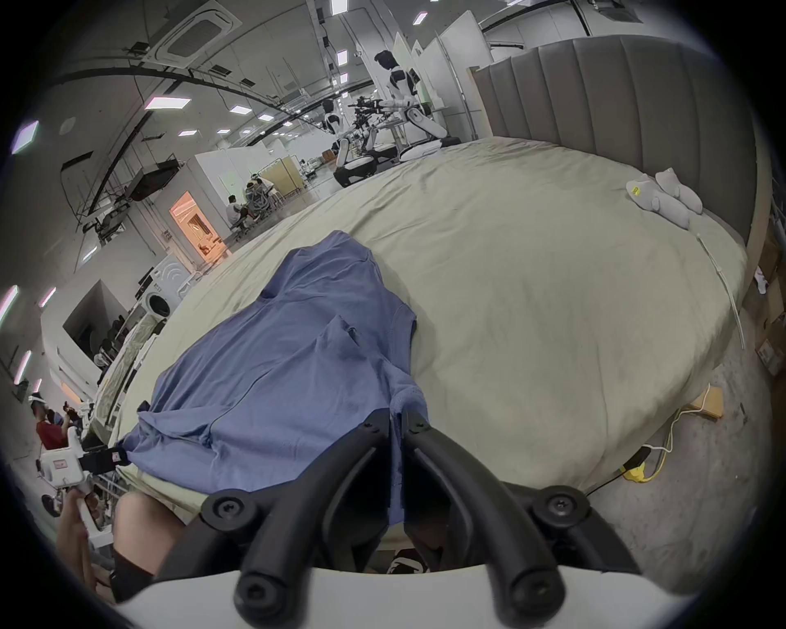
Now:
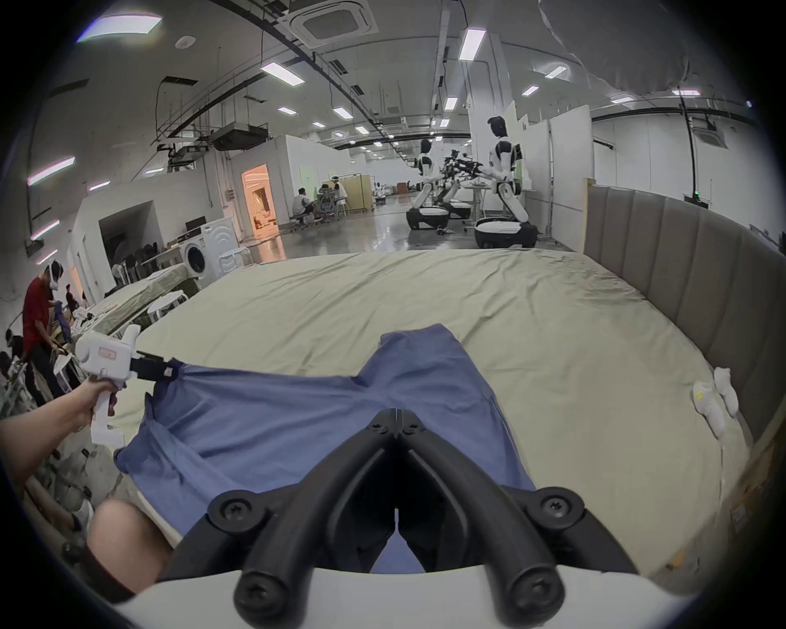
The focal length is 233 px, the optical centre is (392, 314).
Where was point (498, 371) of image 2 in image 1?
[380, 239]
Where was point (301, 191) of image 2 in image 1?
[231, 199]
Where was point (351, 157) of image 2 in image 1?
[268, 147]
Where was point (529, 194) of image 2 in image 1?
[445, 112]
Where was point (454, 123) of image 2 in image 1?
[353, 75]
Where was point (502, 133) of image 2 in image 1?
[393, 64]
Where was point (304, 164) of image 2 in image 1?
[223, 173]
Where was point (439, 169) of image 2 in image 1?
[350, 122]
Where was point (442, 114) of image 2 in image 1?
[339, 71]
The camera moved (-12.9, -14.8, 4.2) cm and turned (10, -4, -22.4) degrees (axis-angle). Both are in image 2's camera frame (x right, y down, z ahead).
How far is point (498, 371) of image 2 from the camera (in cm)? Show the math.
In image 1: (380, 239)
Lens distortion: too large to triangulate
Depth by eye ≈ 35.3 cm
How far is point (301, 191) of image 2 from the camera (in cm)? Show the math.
In image 1: (231, 199)
Lens distortion: too large to triangulate
Depth by eye ≈ 587.7 cm
